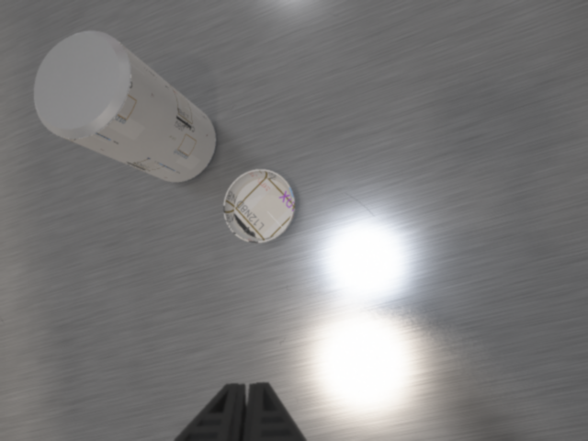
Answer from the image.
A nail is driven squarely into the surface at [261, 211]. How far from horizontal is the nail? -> 90 deg
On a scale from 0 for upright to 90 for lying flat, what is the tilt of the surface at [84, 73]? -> 90 deg
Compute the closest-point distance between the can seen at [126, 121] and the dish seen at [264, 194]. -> 3.3 cm
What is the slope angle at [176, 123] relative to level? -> 90 deg
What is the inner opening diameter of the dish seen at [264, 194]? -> 5.4 cm
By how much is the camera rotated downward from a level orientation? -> 73 deg
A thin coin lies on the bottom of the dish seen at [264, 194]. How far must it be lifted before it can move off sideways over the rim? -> 1.1 cm
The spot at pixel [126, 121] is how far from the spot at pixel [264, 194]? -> 11.8 cm
